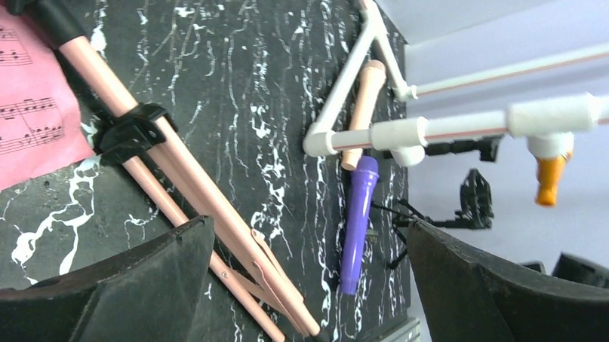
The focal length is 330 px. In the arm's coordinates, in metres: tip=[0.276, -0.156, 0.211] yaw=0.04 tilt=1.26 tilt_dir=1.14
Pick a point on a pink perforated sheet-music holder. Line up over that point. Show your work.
Pink perforated sheet-music holder: pixel (43, 142)
Where the gripper would land: (109, 224)
Error right in the picture ~ -0.051 m
Error up in the picture ~ 0.054 m
Picture right, in the arm's axes = (cos(yaw), sin(yaw)) = (cos(0.04), sin(0.04)) = (0.999, 0.040)
Picture up, in the arm's axes = (-sin(yaw), cos(yaw)) = (-0.040, 0.999)
Move = error right * picture right + error up * picture up = -0.051 * (0.999, 0.040) + 0.054 * (-0.040, 0.999) = (-0.053, 0.052) m
Goal = tip + move = (0.276, -0.156) + (-0.053, 0.052) = (0.223, -0.104) m
Distance to move = sqrt((-0.053)**2 + 0.052**2) = 0.074 m
Already lined up (within 0.02 m)? 0.074 >= 0.02, so no
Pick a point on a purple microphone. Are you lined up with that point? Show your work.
Purple microphone: pixel (365, 176)
Where the gripper would land: (109, 224)
Error right in the picture ~ 0.379 m
Error up in the picture ~ 0.085 m
Picture right, in the arm's axes = (cos(yaw), sin(yaw)) = (cos(0.04), sin(0.04)) = (0.999, 0.040)
Picture up, in the arm's axes = (-sin(yaw), cos(yaw)) = (-0.040, 0.999)
Move = error right * picture right + error up * picture up = 0.379 * (0.999, 0.040) + 0.085 * (-0.040, 0.999) = (0.375, 0.100) m
Goal = tip + move = (0.276, -0.156) + (0.375, 0.100) = (0.651, -0.056) m
Distance to move = sqrt(0.375**2 + 0.100**2) = 0.388 m
Lined up (within 0.02 m)? 0.388 >= 0.02, so no
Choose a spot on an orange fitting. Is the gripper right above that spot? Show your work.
Orange fitting: pixel (549, 165)
Where the gripper would land: (109, 224)
Error right in the picture ~ 0.297 m
Error up in the picture ~ 0.064 m
Picture right, in the arm's axes = (cos(yaw), sin(yaw)) = (cos(0.04), sin(0.04)) = (0.999, 0.040)
Picture up, in the arm's axes = (-sin(yaw), cos(yaw)) = (-0.040, 0.999)
Move = error right * picture right + error up * picture up = 0.297 * (0.999, 0.040) + 0.064 * (-0.040, 0.999) = (0.294, 0.076) m
Goal = tip + move = (0.276, -0.156) + (0.294, 0.076) = (0.570, -0.080) m
Distance to move = sqrt(0.294**2 + 0.076**2) = 0.304 m
Lined up (within 0.02 m)? 0.304 >= 0.02, so no
